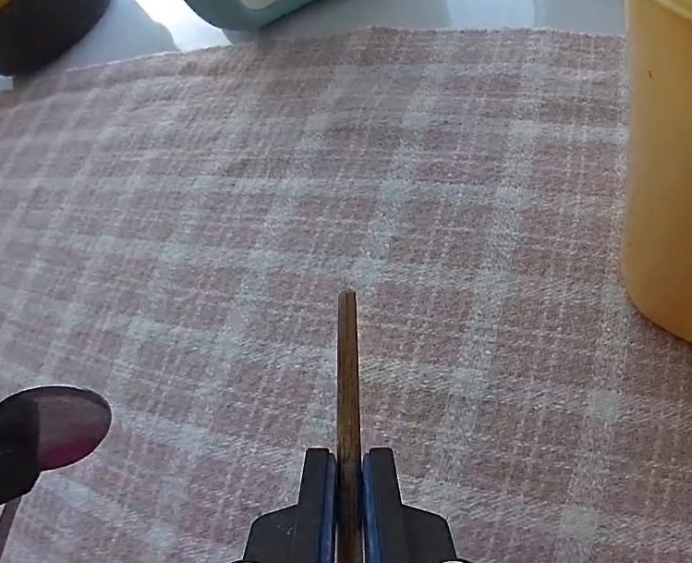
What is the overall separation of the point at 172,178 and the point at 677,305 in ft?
0.782

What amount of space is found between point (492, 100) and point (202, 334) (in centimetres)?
16.4

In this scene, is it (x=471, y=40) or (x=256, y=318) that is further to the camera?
(x=471, y=40)

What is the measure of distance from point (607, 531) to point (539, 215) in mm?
118

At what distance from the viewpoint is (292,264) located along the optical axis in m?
0.233

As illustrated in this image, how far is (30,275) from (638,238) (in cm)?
29.5

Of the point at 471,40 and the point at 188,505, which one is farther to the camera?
the point at 471,40

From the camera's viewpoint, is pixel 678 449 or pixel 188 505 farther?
pixel 188 505

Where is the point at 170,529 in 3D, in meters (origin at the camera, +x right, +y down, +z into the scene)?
(-0.067, 0.092, 0.192)

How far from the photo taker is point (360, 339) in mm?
207

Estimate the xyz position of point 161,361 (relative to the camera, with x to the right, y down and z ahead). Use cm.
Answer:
(-7.8, 3.3, 23.0)

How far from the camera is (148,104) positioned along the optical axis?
12.79 inches

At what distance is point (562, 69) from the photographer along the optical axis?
243 millimetres

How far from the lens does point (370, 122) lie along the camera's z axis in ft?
0.838

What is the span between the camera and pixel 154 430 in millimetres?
215

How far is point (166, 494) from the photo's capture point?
200mm

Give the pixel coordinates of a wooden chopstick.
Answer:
(348,370)

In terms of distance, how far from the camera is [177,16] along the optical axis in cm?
38.0
